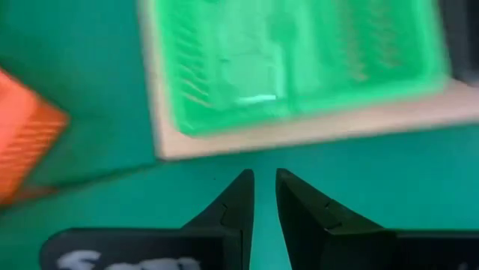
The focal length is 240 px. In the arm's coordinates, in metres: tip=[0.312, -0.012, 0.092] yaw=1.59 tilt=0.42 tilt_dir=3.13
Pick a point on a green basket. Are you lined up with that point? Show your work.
Green basket: pixel (270, 60)
Going straight down, the gripper lands at: (251, 166)
Offset right in the image: about 0.010 m
Offset up in the image: about 0.071 m
Image right, in the arm's axes = (cos(yaw), sin(yaw)) = (cos(1.59), sin(1.59)) = (-0.019, 1.000)
Image up, in the arm's axes = (-sin(yaw), cos(yaw)) = (-1.000, -0.019)
Move = offset right * image right + offset up * image up = 0.010 * (-0.019, 1.000) + 0.071 * (-1.000, -0.019) = (-0.071, 0.009) m
Goal = tip + move = (0.312, -0.012) + (-0.071, 0.009) = (0.241, -0.003) m
Distance to move = sqrt((-0.071)^2 + 0.009^2) = 0.072 m
Lined up (within 0.02 m)? 0.072 >= 0.02, so no
